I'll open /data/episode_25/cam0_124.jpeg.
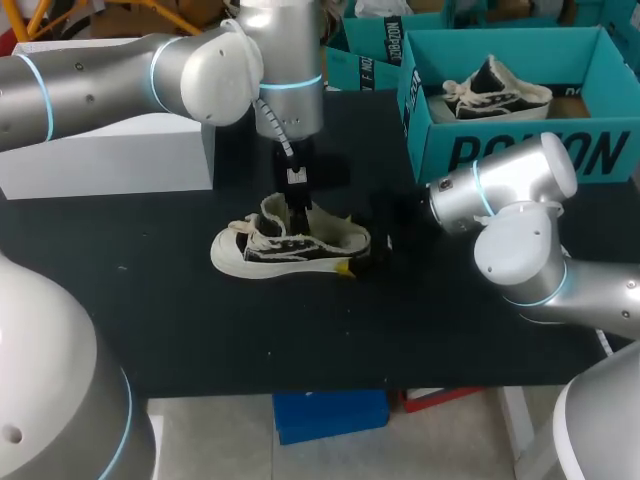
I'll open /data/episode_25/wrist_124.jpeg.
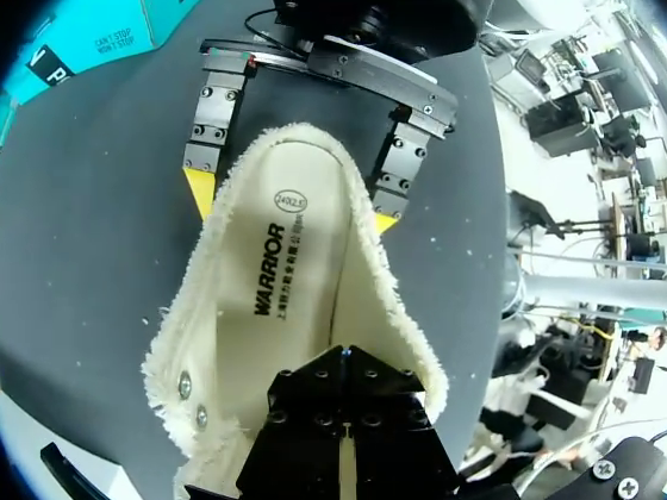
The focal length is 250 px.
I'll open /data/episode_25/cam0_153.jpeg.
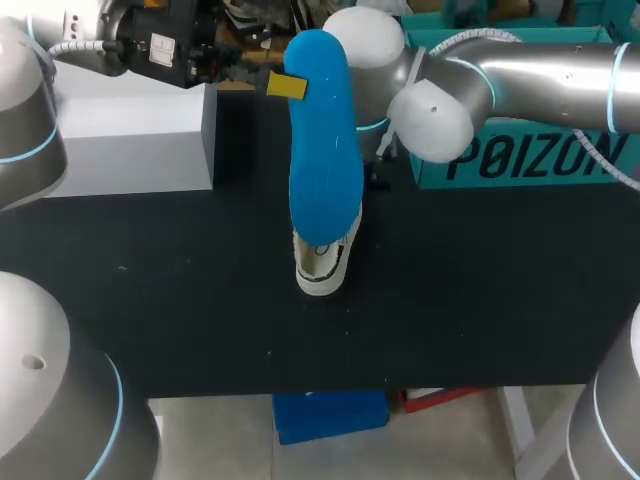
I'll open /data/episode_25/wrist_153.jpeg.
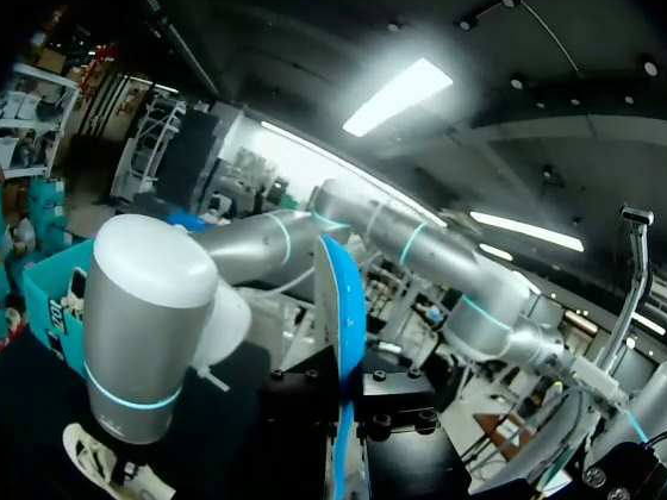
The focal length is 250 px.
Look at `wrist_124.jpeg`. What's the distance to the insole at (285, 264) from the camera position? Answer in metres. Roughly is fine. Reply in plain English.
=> Roughly 0.13 metres.
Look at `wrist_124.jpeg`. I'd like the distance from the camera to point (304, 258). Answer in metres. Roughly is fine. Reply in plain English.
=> It's roughly 0.14 metres from the lens.
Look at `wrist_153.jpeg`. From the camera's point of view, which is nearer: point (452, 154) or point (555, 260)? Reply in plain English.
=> Pretty sure it's point (452, 154).
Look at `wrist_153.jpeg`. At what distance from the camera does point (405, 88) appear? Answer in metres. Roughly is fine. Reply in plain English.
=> Around 1.66 metres.
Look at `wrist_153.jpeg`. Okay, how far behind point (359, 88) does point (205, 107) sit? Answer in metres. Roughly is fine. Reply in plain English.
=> Point (205, 107) is 1.16 metres farther back.
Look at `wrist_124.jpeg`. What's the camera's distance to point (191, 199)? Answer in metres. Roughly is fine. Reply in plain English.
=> It's 0.14 metres away.
